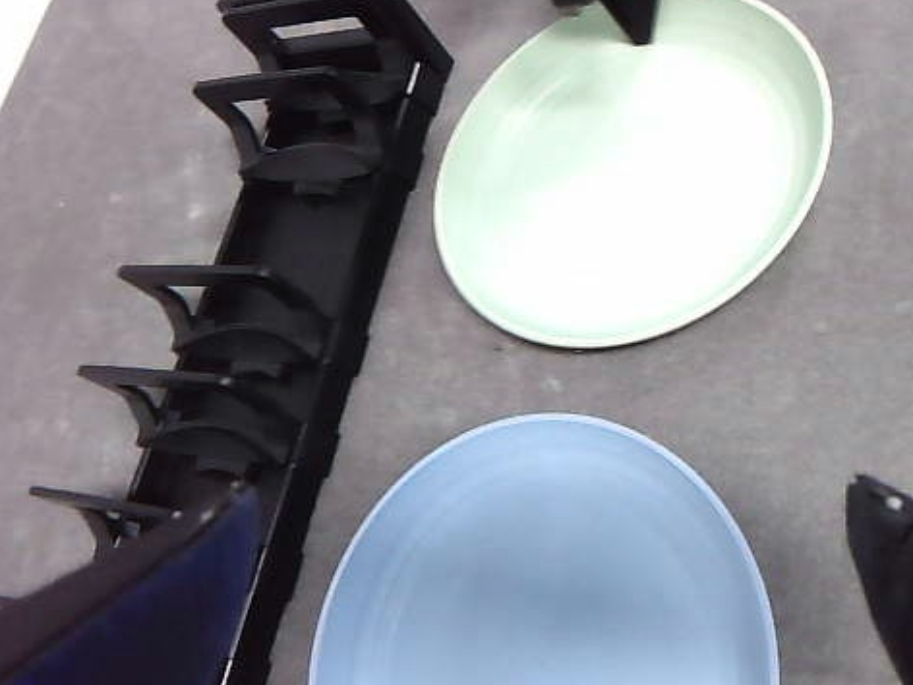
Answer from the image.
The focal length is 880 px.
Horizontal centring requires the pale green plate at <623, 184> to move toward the left.
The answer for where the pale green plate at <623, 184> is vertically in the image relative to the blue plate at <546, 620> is up.
